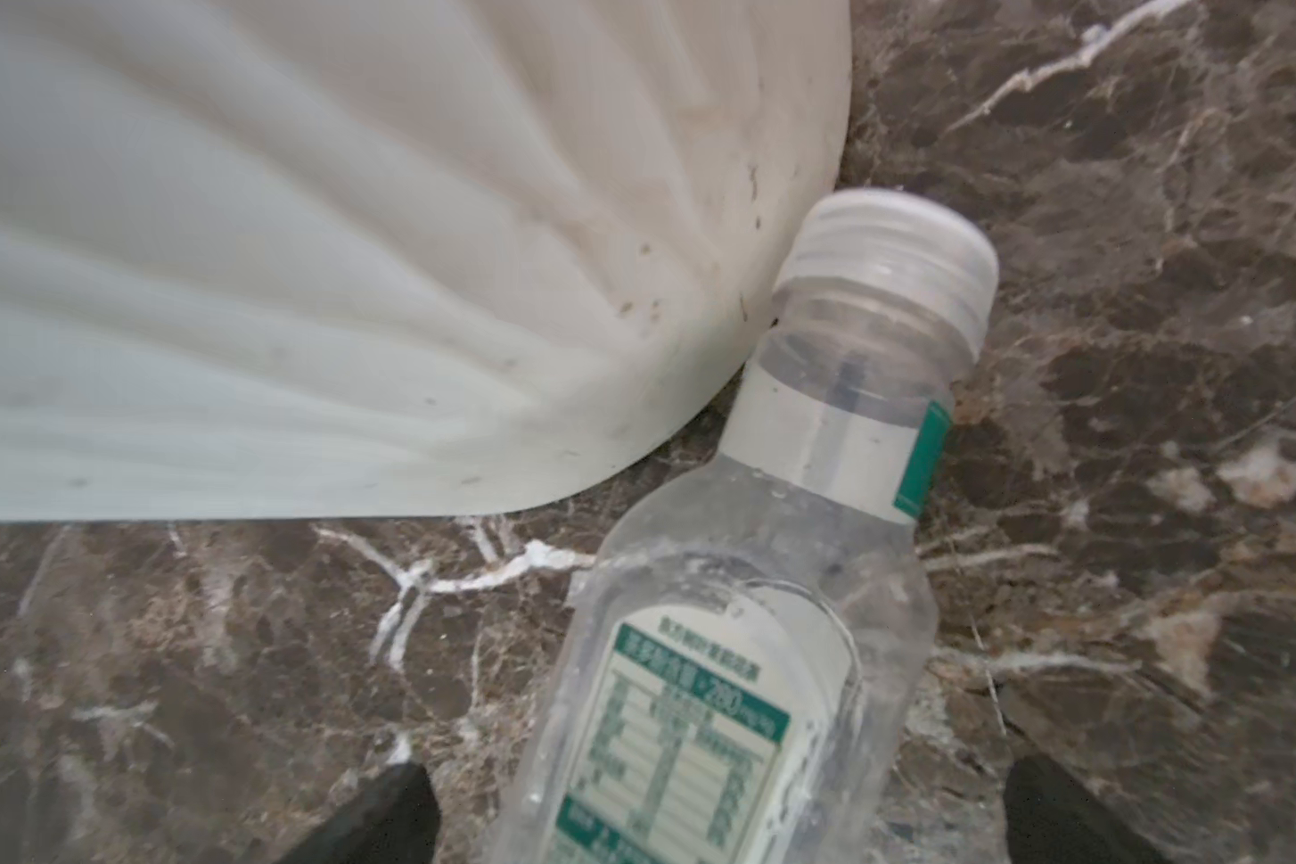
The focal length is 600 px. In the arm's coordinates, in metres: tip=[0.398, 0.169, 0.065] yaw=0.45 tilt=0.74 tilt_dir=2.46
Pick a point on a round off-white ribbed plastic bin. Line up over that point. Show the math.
Round off-white ribbed plastic bin: at (236, 243)
Where the gripper would land: (713, 791)
Gap right in the image ~ -0.018 m
Gap up in the image ~ 0.057 m
Image right, in the arm's axes = (cos(yaw), sin(yaw)) = (cos(0.45), sin(0.45)) = (0.900, 0.435)
Image up, in the arm's axes = (-sin(yaw), cos(yaw)) = (-0.435, 0.900)
Move = gap right * image right + gap up * image up = -0.018 * (0.900, 0.435) + 0.057 * (-0.435, 0.900) = (-0.041, 0.043) m
Goal = tip + move = (0.398, 0.169) + (-0.041, 0.043) = (0.357, 0.212) m
Distance to move = sqrt((-0.041)**2 + 0.043**2) = 0.059 m
Lined up before the move (within 0.02 m)? 0.059 >= 0.02, so no
